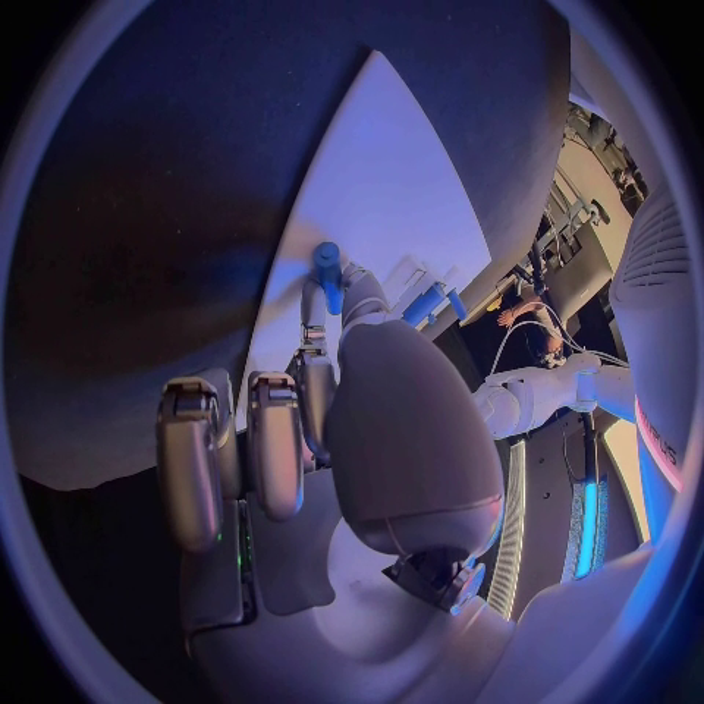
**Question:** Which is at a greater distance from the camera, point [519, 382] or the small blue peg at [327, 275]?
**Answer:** Looks like point [519, 382].

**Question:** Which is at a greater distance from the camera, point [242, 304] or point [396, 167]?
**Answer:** Looks like point [242, 304].

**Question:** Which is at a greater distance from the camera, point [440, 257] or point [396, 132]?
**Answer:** Looks like point [440, 257].

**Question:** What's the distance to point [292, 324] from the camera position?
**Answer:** Its depth is about 15.1cm.

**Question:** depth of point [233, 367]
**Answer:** 15.1cm, roughly.

